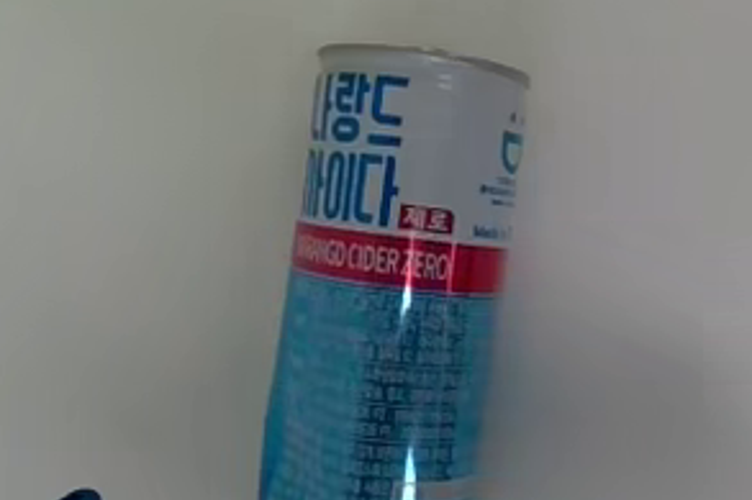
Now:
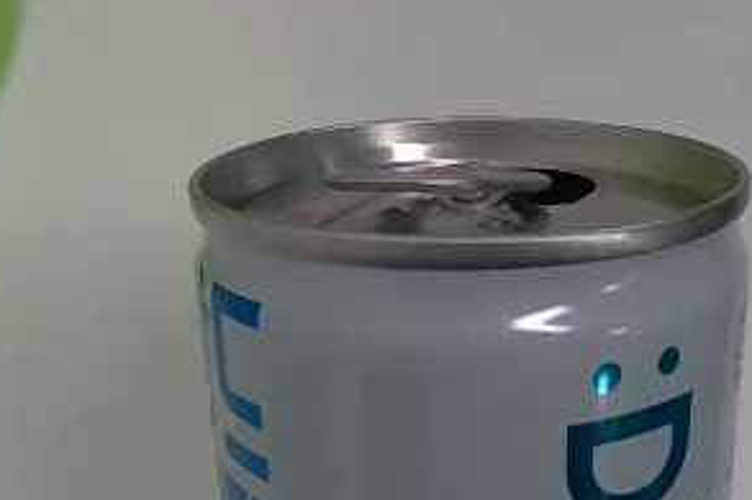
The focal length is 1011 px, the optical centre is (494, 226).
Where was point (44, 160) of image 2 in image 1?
out of view
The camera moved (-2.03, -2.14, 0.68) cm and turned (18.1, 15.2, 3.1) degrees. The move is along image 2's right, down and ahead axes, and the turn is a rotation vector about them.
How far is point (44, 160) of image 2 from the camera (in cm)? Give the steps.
In image 1: out of view, so can't triangulate
Depth by eye ≈ 26.2 cm
